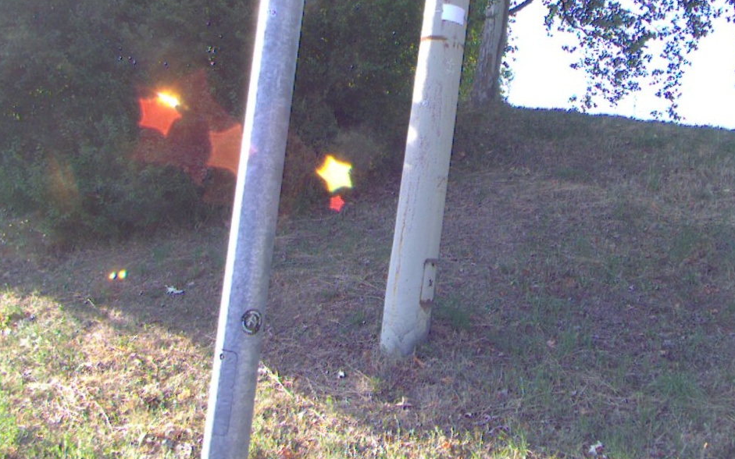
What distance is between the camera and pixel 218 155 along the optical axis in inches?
369

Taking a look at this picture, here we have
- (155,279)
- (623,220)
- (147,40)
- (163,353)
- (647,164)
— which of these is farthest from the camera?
(647,164)

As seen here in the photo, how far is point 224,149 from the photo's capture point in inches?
367

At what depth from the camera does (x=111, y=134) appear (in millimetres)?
8643

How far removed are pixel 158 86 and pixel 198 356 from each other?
436 centimetres

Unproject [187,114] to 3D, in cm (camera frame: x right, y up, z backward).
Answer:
(-204, 126, -917)

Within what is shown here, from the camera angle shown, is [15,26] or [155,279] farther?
[15,26]

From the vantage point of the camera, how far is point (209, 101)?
9567 millimetres

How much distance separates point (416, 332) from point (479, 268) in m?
1.88

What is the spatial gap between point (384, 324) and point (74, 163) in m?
4.64

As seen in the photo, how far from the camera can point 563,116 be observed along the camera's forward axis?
1316 centimetres

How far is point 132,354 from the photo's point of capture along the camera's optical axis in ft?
20.3

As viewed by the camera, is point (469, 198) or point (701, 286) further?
point (469, 198)

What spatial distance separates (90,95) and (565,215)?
18.6 ft

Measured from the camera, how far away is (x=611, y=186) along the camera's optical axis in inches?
386

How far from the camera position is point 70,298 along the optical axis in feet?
25.0

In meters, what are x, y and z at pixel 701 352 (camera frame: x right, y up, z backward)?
(2.50, -0.88, -5.52)

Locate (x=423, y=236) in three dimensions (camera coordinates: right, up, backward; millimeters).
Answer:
(416, -47, -5598)

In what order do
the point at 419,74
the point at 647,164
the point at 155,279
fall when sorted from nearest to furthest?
the point at 419,74, the point at 155,279, the point at 647,164

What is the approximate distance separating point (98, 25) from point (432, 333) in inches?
217

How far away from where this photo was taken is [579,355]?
5515 millimetres

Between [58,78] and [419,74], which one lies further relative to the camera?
[58,78]

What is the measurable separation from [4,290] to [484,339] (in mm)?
5198
